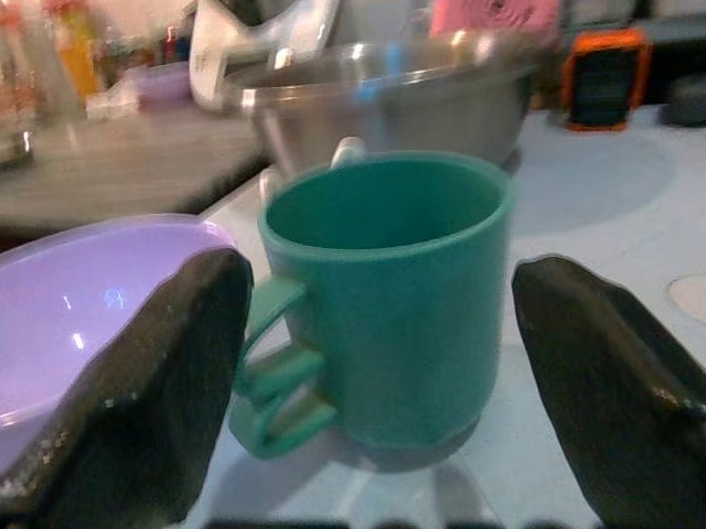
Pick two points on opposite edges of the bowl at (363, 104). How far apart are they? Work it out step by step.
True size: about 20.0 cm
Edge pixels: (243, 112), (529, 94)
Size in the image = sqrt((529 - 243)^2 + (112 - 94)^2) = 287 px
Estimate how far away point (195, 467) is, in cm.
7.0
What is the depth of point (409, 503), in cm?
14.9
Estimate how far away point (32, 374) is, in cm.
20.2
